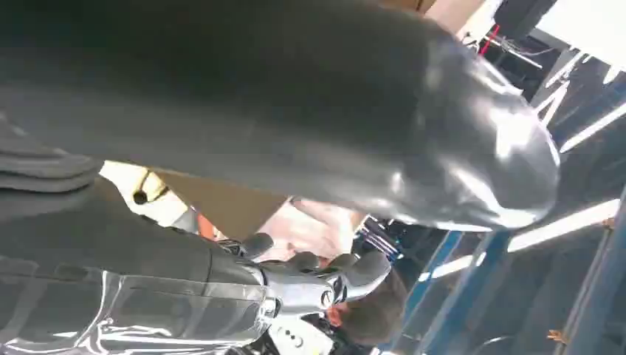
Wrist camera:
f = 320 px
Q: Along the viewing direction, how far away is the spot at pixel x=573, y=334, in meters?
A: I'd say 2.052 meters.
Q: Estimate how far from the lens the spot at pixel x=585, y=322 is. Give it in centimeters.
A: Close to 205.1 centimeters.
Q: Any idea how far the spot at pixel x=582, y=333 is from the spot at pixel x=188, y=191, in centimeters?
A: The distance is about 266.8 centimeters.
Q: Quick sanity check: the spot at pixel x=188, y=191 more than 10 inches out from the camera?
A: Yep.
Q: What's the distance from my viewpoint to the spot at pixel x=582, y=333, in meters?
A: Looks like 2.040 meters.
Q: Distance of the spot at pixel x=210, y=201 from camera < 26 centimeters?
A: Nope.
